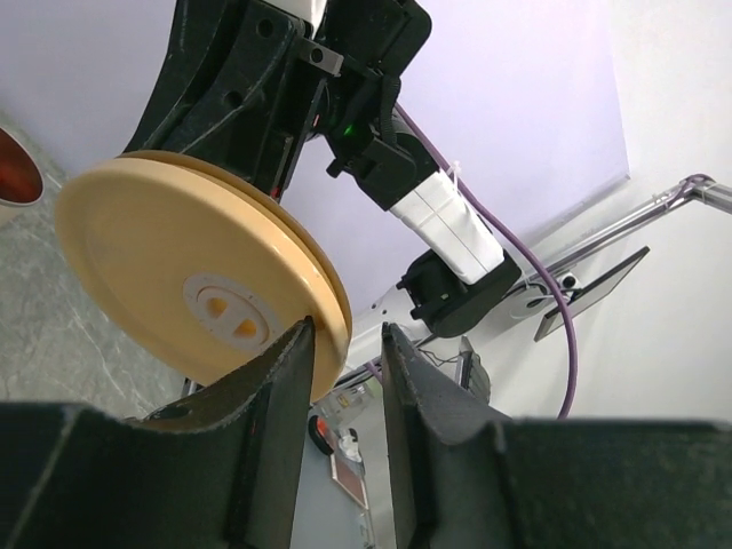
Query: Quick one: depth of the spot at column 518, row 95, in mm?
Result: 785
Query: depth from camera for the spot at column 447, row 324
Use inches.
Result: 20.3
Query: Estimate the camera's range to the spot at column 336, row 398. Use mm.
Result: 1016
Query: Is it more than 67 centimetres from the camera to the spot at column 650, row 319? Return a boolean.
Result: True
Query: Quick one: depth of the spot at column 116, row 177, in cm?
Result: 12.5
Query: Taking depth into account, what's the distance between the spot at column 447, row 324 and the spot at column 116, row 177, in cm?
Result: 43.1
